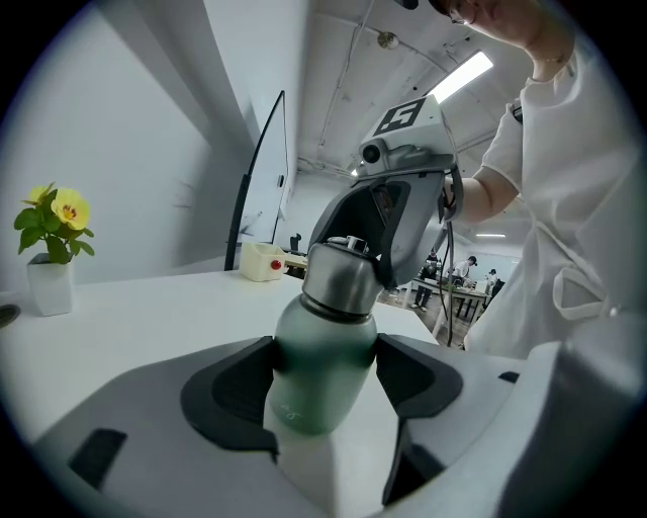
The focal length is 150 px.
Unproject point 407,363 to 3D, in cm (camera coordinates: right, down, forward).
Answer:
(4.5, 5.6, 6.6)

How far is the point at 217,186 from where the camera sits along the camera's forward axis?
849 mm

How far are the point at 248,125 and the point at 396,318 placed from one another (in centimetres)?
119.4

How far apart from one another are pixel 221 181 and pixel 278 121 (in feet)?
1.80

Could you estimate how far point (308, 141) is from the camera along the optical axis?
3125mm

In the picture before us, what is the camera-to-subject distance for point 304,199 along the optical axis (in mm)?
4794

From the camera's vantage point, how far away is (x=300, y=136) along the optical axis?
2.96 m

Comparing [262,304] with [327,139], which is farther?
[327,139]

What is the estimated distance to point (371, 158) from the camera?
0.424ft

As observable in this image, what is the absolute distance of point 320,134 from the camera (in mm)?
2823

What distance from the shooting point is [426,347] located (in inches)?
2.79

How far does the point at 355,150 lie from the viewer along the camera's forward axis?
3.34 meters

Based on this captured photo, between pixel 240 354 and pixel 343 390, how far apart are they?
0.07m

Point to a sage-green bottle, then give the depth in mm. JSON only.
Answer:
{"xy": [320, 355], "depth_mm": 83}

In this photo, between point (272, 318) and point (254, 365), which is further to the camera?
point (272, 318)

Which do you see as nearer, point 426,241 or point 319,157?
point 426,241

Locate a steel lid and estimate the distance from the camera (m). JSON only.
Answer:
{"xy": [344, 270], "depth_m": 0.087}

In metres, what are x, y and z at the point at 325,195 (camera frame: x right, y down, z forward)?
(0.063, -2.129, 4.873)

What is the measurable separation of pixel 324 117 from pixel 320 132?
0.46 meters
